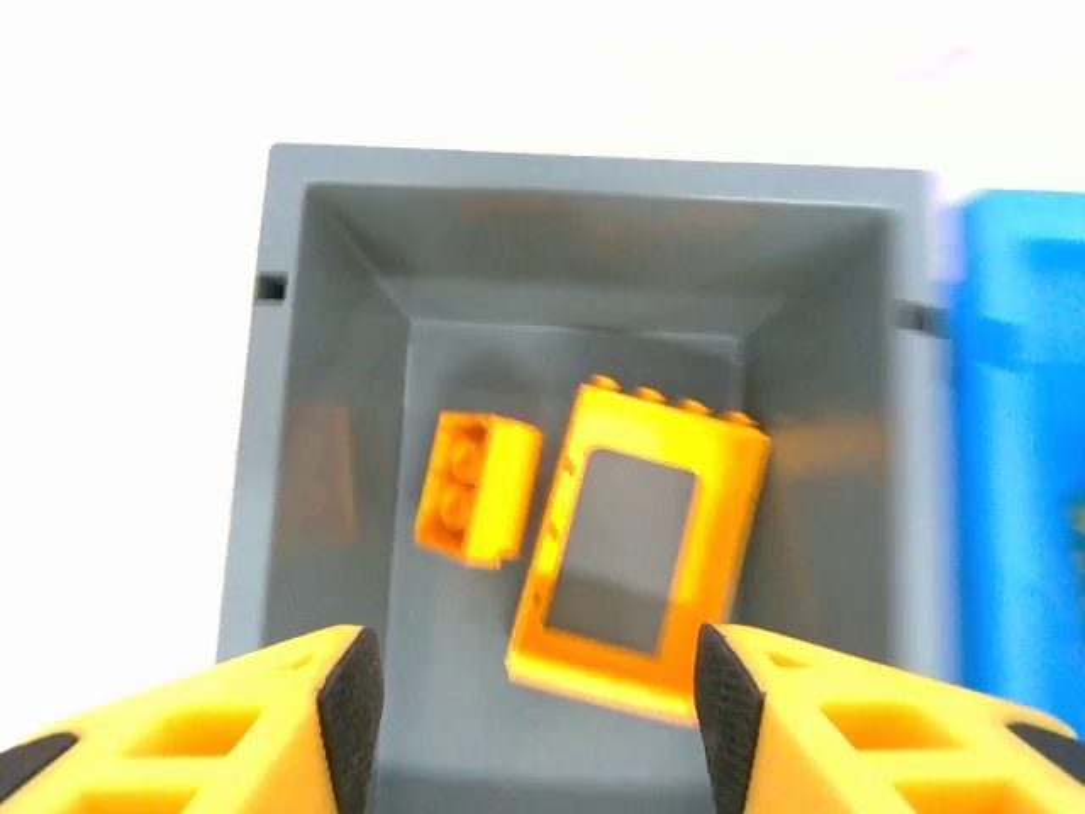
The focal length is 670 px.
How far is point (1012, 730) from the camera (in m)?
0.061
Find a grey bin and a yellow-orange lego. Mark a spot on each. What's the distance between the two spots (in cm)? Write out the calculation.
Grey bin: at (431, 284), depth ≈ 21.6 cm
Yellow-orange lego: at (724, 450), depth ≈ 23.1 cm
Offset across the image ≈ 11.4 cm
Depth offset = 23.1 - 21.6 = 1.5 cm
Distance = √(offset across the image² + depth offset²) = √(11.4² + 1.5²) = 11.5 cm
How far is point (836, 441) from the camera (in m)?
0.171
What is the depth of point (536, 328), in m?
0.258
